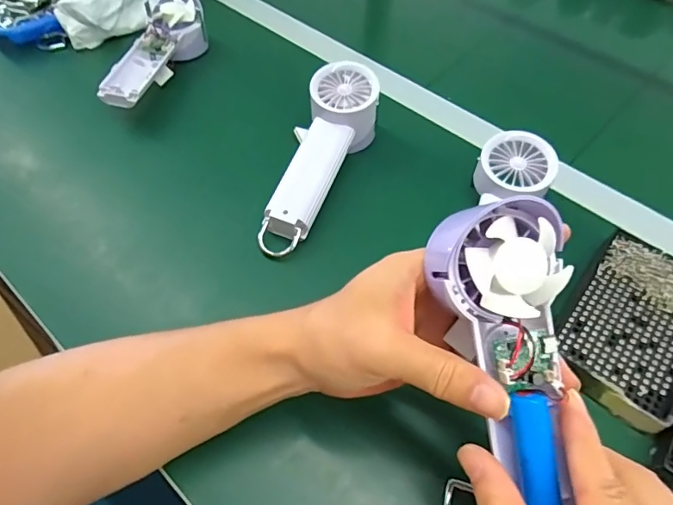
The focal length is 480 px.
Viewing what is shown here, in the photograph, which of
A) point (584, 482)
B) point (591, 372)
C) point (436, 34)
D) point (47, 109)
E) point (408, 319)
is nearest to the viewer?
point (584, 482)

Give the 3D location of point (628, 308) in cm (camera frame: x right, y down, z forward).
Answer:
(22.3, 4.3, 36.4)

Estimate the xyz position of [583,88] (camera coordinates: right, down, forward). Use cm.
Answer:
(29.8, -19.8, 57.6)

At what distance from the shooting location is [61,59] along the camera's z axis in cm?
58.2

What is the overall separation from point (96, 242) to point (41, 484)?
1.334ft

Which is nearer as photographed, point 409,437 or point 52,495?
point 52,495

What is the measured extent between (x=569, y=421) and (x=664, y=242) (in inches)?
10.90

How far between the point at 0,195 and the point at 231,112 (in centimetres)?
28.7

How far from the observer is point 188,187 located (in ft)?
2.13

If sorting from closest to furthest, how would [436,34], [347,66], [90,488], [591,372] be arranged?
[90,488] < [591,372] < [347,66] < [436,34]

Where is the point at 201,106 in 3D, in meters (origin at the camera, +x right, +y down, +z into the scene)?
(-0.172, -0.186, 0.610)

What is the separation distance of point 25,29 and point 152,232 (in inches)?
10.92

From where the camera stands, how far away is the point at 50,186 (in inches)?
22.01

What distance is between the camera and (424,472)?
0.31 meters

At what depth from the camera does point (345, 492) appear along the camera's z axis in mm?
306

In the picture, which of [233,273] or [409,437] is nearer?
[409,437]

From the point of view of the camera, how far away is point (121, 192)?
0.60 metres

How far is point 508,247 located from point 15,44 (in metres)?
0.64

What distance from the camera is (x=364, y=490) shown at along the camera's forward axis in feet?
1.00

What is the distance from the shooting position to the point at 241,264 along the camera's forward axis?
28.89 inches

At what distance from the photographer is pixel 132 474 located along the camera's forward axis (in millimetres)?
292

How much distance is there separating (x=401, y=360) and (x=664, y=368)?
0.748 feet

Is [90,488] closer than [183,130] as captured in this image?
Yes
